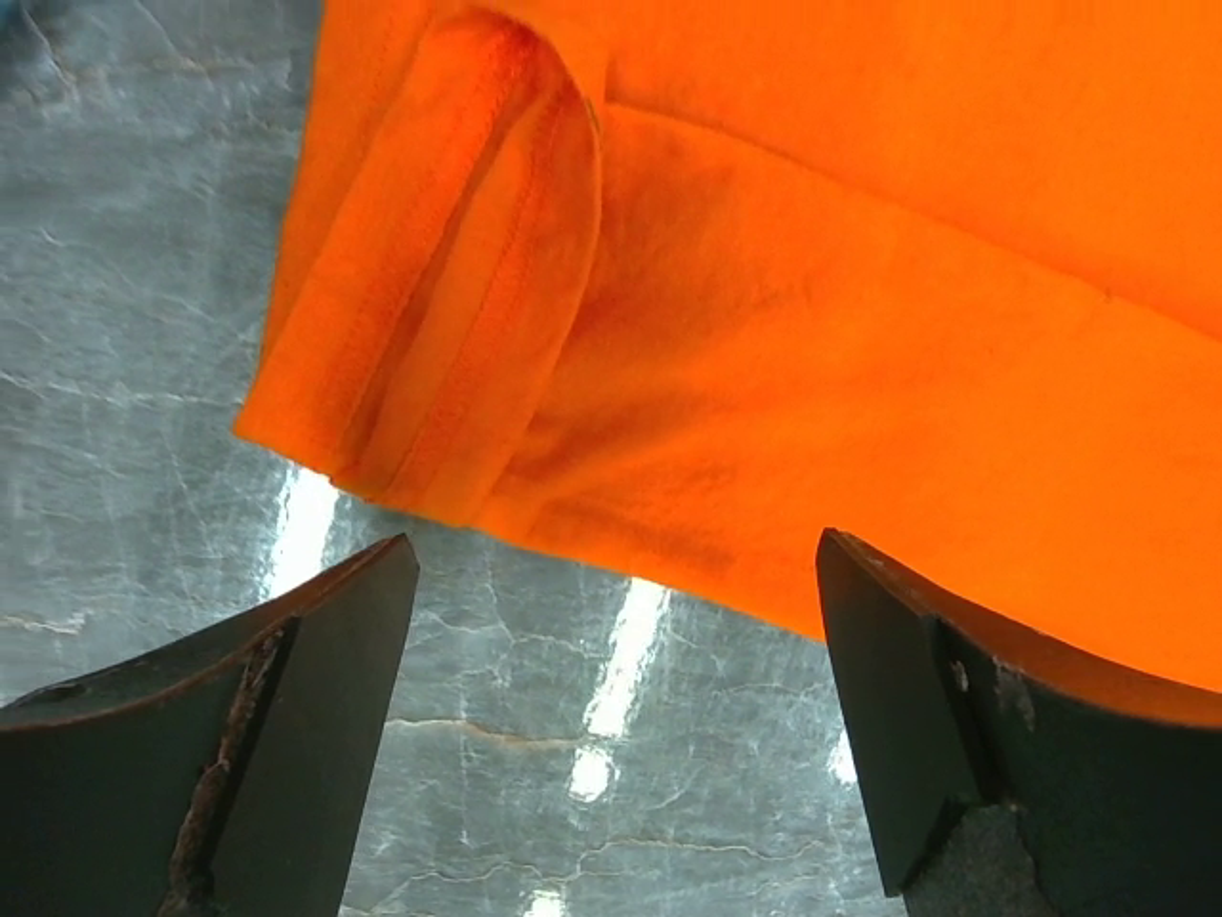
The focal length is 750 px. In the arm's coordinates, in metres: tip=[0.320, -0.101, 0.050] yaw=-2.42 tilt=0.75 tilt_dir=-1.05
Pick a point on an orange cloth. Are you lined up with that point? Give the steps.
Orange cloth: at (659, 291)
Going straight down, the gripper lands at: (588, 517)
Gap right in the picture ≈ 0.016 m
Gap up in the picture ≈ 0.053 m
Picture right, in the arm's axes = (cos(yaw), sin(yaw)) = (cos(-2.42), sin(-2.42)) = (-0.751, -0.661)
Picture up, in the arm's axes = (-sin(yaw), cos(yaw)) = (0.661, -0.751)
Move = gap right × picture right + gap up × picture up = 0.016 × (-0.751, -0.661) + 0.053 × (0.661, -0.751) = (0.023, -0.050) m
Goal = tip + move = (0.320, -0.101) + (0.023, -0.050) = (0.343, -0.151) m
Length of the move = √(0.023² + (-0.050)²) = 0.055 m
Lined up (within 0.02 m)? 0.055 ≥ 0.02, so no
